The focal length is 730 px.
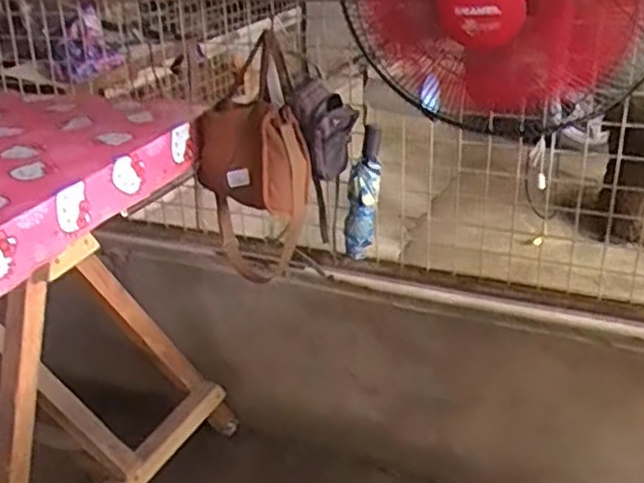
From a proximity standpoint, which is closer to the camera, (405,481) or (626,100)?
(626,100)

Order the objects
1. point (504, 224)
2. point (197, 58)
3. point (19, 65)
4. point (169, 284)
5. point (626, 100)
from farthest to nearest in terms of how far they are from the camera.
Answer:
point (197, 58) → point (19, 65) → point (169, 284) → point (504, 224) → point (626, 100)

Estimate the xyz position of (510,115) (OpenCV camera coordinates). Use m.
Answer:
(0.338, -0.225, 1.308)

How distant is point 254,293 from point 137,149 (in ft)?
1.569

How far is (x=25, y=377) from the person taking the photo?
121.4 centimetres

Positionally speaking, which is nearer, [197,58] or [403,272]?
[403,272]

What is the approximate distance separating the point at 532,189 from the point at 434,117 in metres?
0.227

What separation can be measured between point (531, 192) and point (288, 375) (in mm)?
729

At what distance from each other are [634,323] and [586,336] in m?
0.089

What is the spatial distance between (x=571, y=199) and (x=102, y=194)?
0.837m

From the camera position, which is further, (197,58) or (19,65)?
(197,58)

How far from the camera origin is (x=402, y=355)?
1.595m

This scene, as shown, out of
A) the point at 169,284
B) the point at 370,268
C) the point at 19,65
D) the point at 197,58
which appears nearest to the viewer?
the point at 370,268

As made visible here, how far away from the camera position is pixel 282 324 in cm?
167.6

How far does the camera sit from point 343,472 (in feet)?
5.507

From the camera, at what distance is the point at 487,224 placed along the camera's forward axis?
1.423 meters

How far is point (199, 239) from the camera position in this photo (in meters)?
1.742

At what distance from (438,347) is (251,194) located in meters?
0.515

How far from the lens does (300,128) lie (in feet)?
4.478

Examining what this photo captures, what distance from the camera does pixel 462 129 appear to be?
1.353m

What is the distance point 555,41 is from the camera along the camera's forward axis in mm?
1185

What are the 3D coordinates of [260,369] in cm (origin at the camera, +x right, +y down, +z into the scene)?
(-15.0, 31.1, 176.4)

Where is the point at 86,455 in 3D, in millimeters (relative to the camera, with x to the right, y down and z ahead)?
(-486, 441, 1485)
